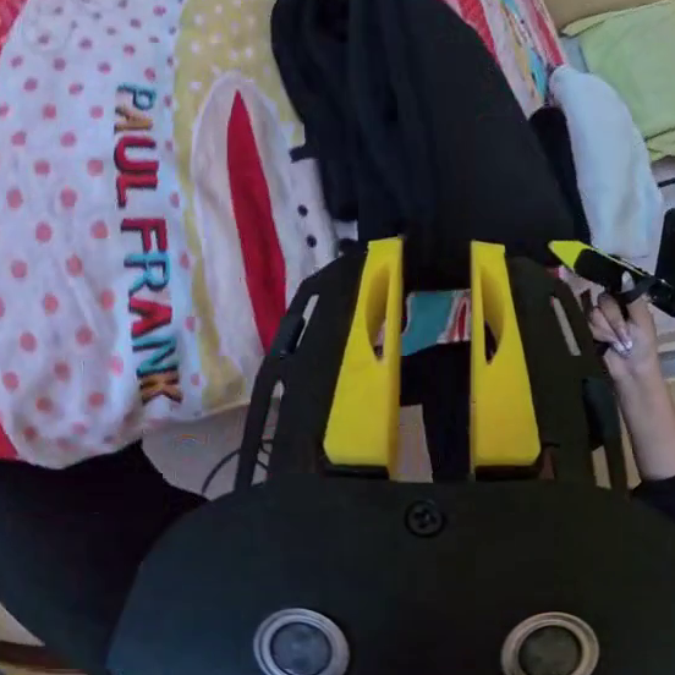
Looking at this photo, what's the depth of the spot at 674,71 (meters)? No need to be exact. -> around 0.77 m
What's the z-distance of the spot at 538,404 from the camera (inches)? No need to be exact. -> around 3 in
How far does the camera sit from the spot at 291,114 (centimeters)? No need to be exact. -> around 20 cm
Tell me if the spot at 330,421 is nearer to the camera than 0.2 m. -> yes
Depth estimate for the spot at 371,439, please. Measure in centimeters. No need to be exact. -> around 7 cm
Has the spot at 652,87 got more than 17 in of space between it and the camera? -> yes
